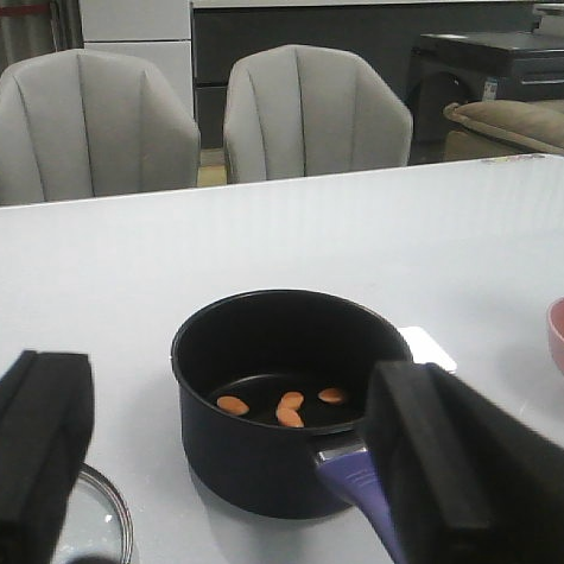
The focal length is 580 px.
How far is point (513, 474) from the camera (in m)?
0.08
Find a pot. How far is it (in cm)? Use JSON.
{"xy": [255, 347], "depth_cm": 50.1}
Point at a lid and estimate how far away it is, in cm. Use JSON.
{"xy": [96, 528], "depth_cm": 38.4}
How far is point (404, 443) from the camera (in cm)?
9.3
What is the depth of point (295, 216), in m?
0.87
